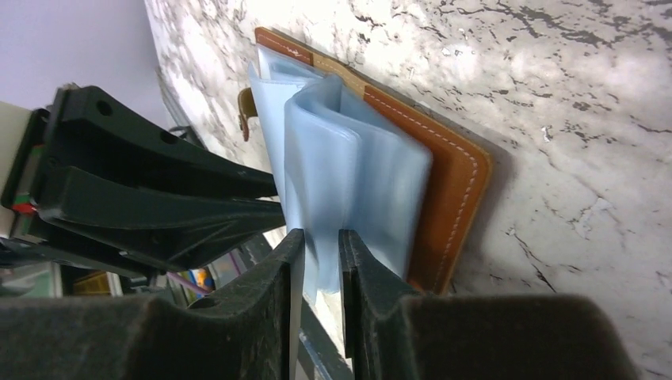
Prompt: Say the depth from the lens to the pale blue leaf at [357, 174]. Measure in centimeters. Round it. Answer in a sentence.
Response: That's 13 centimetres.

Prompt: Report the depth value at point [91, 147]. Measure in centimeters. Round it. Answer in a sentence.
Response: It's 16 centimetres away.

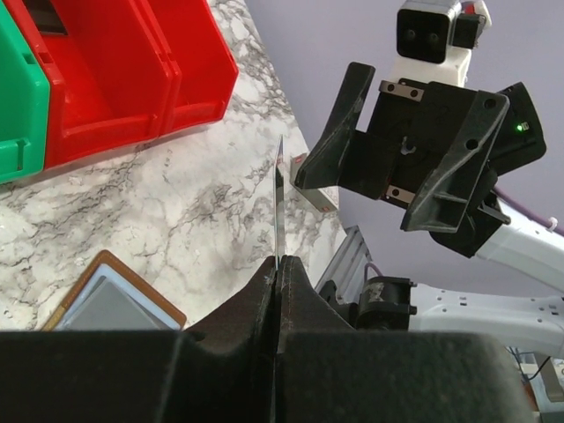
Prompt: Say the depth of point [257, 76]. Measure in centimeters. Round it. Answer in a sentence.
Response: That's 66 centimetres.

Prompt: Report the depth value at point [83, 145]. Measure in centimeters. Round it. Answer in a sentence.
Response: It's 29 centimetres away.

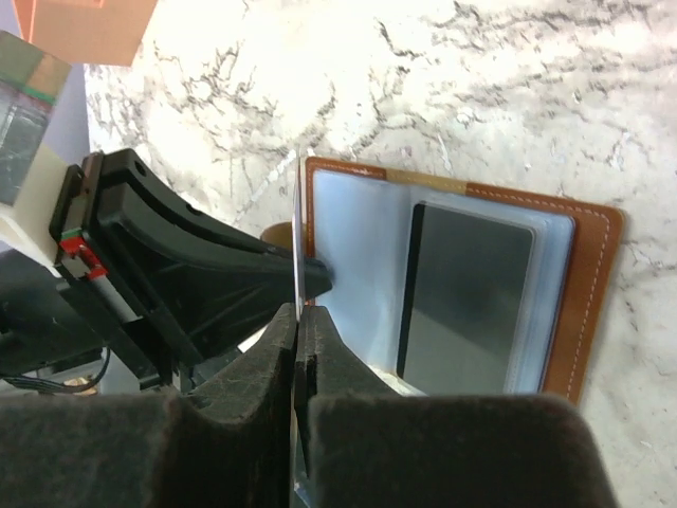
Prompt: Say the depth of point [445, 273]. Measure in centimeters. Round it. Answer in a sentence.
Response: That's 19 centimetres.

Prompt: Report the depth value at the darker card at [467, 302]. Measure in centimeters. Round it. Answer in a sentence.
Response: It's 19 centimetres away.

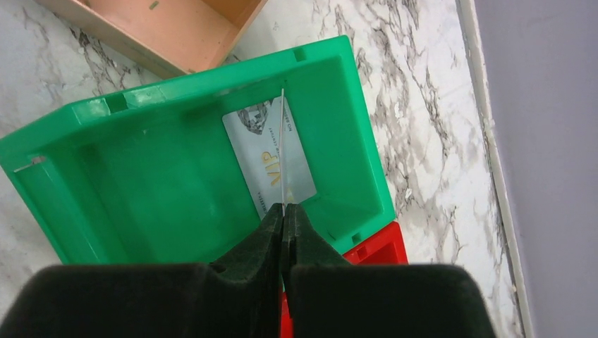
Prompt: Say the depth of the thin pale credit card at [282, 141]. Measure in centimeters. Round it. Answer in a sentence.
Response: That's 24 centimetres.

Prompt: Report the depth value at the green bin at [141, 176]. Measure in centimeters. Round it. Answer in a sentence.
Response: It's 19 centimetres away.

